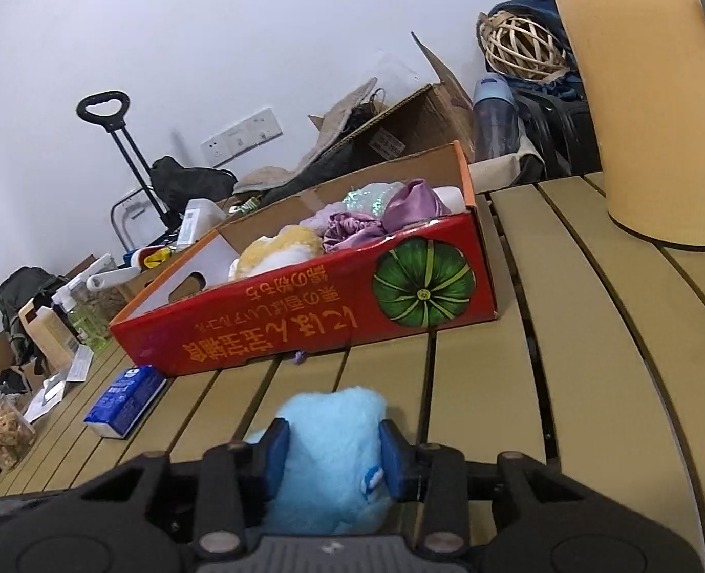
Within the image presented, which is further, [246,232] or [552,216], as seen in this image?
[246,232]

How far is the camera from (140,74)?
37.19 inches

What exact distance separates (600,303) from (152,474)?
228 mm

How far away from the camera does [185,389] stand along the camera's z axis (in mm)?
290

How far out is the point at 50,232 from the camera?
1.31 meters

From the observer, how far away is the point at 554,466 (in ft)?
0.42

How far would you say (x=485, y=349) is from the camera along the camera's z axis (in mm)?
198

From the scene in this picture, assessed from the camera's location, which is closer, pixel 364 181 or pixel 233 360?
pixel 233 360

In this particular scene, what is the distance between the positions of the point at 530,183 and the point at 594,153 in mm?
94

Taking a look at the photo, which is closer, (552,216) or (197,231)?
(552,216)

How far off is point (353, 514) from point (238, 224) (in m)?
0.43

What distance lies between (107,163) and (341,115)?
38.99 inches

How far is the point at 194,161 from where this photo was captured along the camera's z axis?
1.08 metres

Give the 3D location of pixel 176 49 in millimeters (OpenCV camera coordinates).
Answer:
(-504, -739, 895)

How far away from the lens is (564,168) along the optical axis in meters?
0.39

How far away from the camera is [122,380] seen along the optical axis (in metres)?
0.30

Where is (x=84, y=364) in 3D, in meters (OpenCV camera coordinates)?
(-0.422, 0.109, 0.482)
